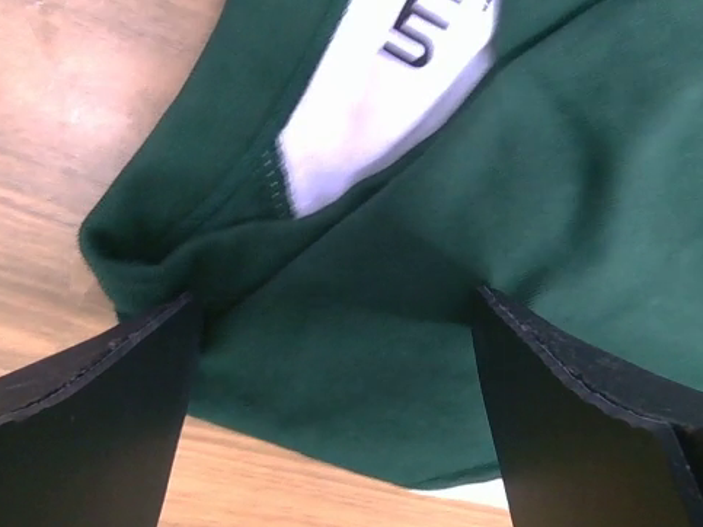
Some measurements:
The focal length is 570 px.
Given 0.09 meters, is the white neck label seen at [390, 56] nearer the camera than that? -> no
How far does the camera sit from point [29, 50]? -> about 0.121 meters
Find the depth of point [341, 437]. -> about 0.163 meters
